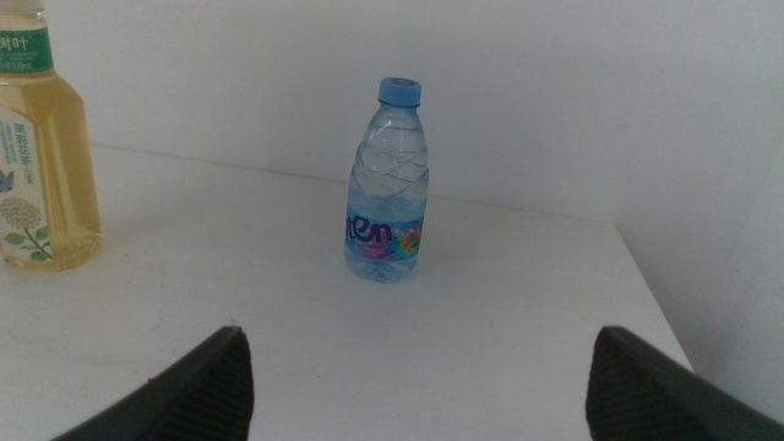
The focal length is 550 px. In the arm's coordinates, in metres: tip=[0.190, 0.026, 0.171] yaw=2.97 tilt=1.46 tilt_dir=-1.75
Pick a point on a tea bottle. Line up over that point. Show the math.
Tea bottle: at (37, 146)
Where the gripper would land: below the picture
Gap right in the picture ≈ -0.241 m
Gap up in the picture ≈ 0.268 m
Picture right, in the arm's axes = (cos(yaw), sin(yaw)) = (cos(2.97), sin(2.97)) = (-0.985, 0.171)
Picture up, in the arm's axes = (-sin(yaw), cos(yaw)) = (-0.171, -0.985)
Move = gap right · picture right + gap up · picture up = -0.241 · (-0.985, 0.171) + 0.268 · (-0.171, -0.985) = (0.192, -0.305) m
Goal = tip + move = (0.190, 0.026) + (0.192, -0.305) = (0.382, -0.279) m
Distance to move = √(0.192² + (-0.305)²) = 0.360 m
Lined up before the move (within 0.02 m)? 0.360 ≥ 0.02, so no
